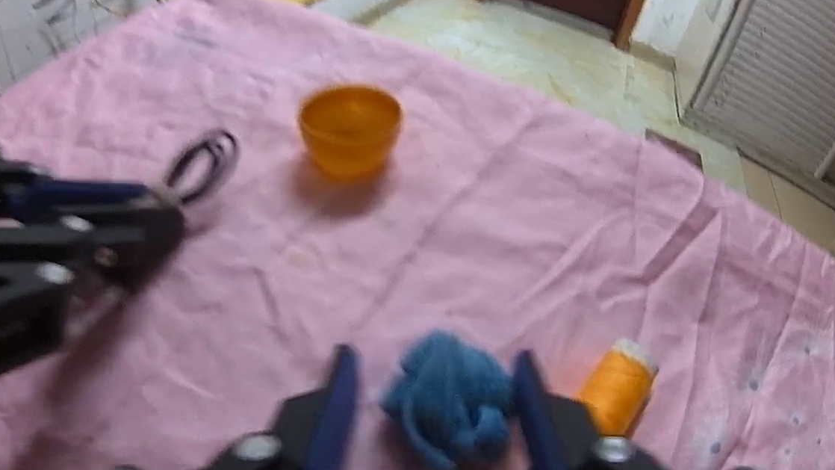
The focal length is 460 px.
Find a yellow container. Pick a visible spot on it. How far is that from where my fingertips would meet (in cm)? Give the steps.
Where the fingertips would meet: pixel (437, 381), depth: about 12.9 cm
Yellow container: pixel (349, 125), depth: about 17.9 cm
Forward = object depth - fingertip depth = 17.9 - 12.9 = 5.0 cm
Right of the fingertips: about -3.5 cm
Down from the fingertips: about -8.9 cm
Distance = sqrt(forward^2 + right^2 + down^2) = sqrt(5.0^2 + (-3.5)^2 + (-8.9)^2) = 10.8 cm
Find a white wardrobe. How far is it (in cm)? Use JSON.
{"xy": [805, 94], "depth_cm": 136.0}
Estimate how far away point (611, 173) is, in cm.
18.8
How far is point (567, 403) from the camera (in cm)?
9.5
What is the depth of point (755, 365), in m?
0.140
